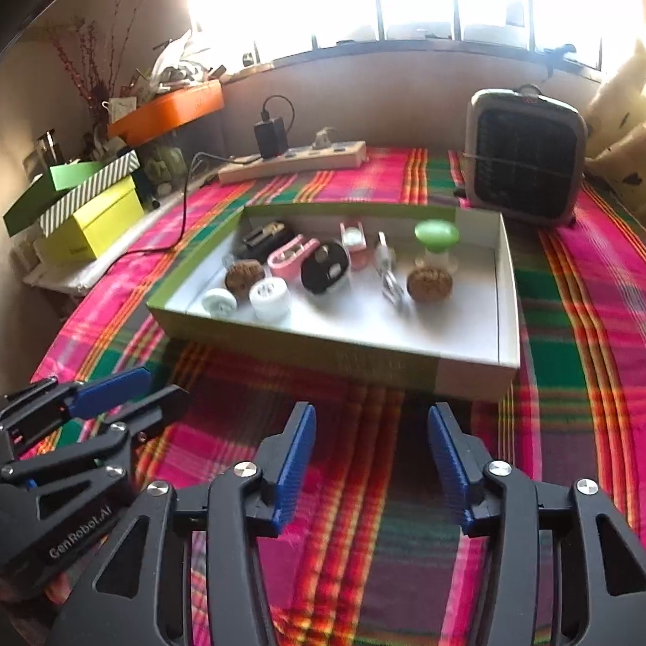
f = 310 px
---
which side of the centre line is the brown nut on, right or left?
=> Right
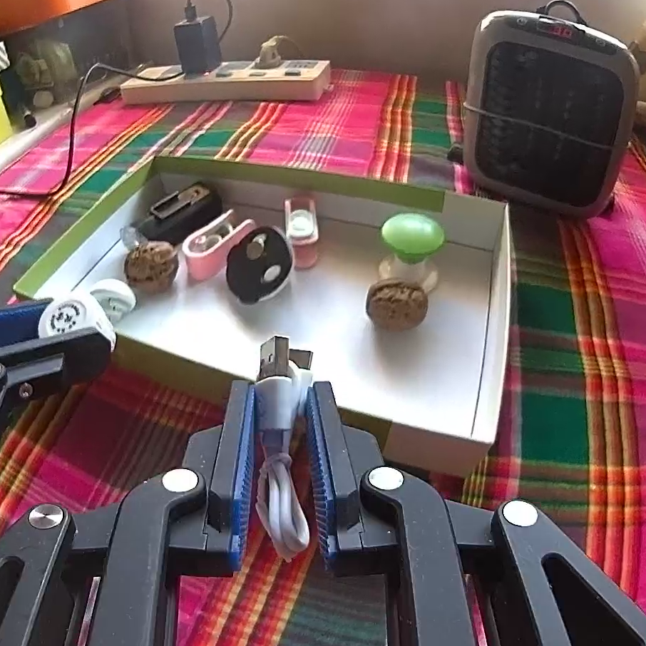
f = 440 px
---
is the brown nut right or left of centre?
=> Left
